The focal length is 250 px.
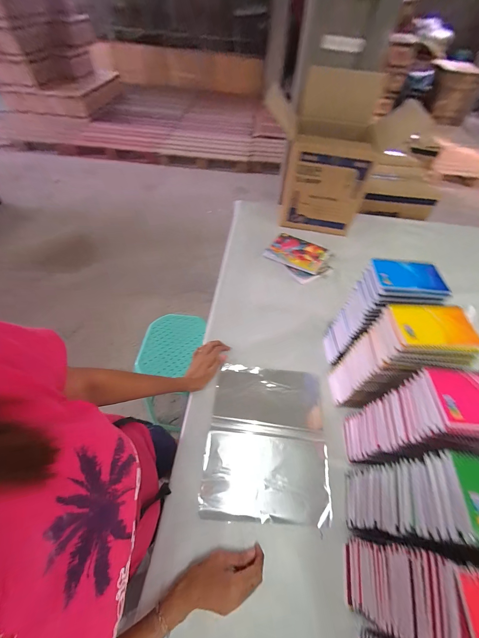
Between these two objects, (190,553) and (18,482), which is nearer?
(18,482)

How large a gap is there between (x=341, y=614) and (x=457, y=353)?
1.509ft

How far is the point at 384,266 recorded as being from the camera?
1.612 ft

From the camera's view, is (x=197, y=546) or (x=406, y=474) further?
(x=197, y=546)

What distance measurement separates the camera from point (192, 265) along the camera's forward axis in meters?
2.186

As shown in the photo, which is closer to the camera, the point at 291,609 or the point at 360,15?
the point at 291,609

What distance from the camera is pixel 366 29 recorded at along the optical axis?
0.735 m

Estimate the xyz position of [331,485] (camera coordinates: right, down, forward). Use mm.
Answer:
(187, 341, 484)

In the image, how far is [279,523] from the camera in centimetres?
44.6

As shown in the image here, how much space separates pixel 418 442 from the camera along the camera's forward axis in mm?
345

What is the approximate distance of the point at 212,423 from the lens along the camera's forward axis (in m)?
0.552

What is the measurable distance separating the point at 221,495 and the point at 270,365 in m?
0.315

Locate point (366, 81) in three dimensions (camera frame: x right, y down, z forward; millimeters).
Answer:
(442, -819, 893)

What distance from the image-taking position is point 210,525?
1.439 feet

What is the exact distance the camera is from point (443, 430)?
1.025 feet

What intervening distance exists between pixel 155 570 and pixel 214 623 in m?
0.125

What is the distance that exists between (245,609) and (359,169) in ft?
3.598

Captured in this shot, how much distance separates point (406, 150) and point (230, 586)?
1.929 metres

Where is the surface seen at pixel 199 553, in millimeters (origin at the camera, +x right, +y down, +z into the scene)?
(-71, 416, 418)

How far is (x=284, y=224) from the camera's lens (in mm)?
981

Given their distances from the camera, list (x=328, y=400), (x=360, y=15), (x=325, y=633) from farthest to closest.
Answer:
(x=360, y=15) > (x=328, y=400) > (x=325, y=633)

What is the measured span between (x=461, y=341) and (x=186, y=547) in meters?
0.579

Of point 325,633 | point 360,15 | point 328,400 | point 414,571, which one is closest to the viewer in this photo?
point 414,571
